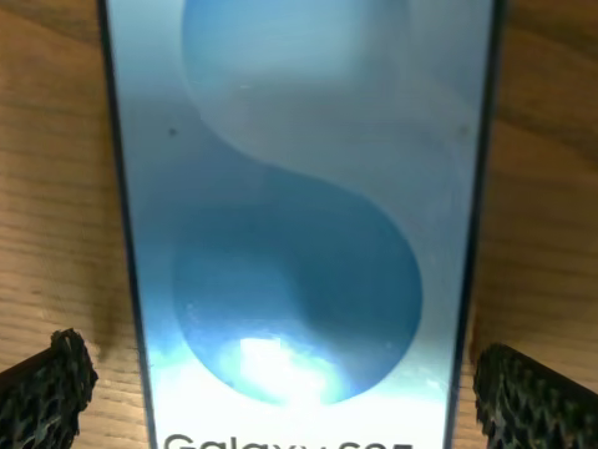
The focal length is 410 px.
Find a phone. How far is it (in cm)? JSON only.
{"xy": [300, 106], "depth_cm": 8.0}
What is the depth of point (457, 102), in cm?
7.9
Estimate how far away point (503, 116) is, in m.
0.084
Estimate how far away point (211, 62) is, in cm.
7.8
